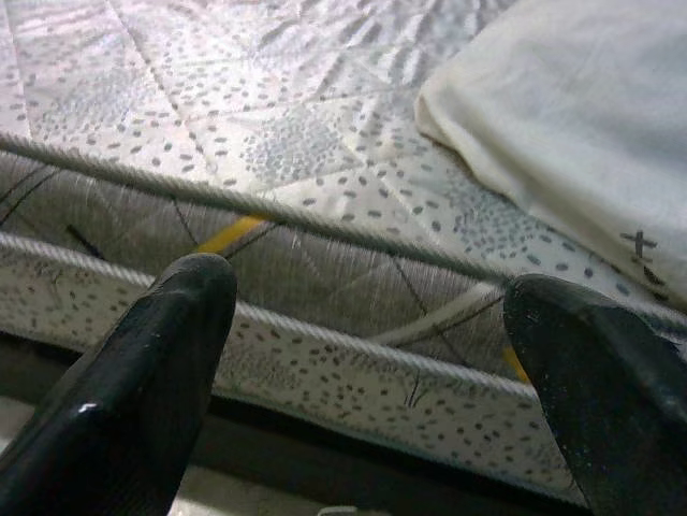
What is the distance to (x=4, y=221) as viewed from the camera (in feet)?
0.94

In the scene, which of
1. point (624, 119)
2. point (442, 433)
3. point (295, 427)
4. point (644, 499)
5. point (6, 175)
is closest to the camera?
point (644, 499)

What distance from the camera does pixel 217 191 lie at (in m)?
0.26

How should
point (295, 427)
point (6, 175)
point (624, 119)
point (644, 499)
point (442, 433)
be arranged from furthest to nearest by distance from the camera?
point (295, 427), point (442, 433), point (6, 175), point (624, 119), point (644, 499)

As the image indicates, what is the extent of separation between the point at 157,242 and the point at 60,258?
72 millimetres

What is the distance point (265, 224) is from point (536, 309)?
0.19 m

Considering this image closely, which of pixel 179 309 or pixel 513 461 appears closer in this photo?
pixel 179 309

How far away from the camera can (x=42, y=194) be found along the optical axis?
0.895 feet

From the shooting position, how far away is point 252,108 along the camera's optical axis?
34.0 centimetres

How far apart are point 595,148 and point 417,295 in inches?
5.02

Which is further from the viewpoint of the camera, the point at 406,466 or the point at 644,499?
the point at 406,466

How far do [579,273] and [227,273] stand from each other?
0.720ft

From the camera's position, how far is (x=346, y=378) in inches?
12.04

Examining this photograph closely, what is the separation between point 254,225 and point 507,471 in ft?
0.90

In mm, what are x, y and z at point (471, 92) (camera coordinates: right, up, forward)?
(83, 110, 290)

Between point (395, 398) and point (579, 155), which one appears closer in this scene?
point (579, 155)

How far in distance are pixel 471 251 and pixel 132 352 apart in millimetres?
216

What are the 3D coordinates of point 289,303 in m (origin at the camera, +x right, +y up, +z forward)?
(-0.036, -0.029, 0.270)

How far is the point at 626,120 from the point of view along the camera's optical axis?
0.757 ft

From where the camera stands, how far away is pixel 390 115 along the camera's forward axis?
357mm

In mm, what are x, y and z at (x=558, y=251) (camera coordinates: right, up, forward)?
(126, 4, 258)

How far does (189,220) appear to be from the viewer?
264 mm

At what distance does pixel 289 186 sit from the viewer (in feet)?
0.90
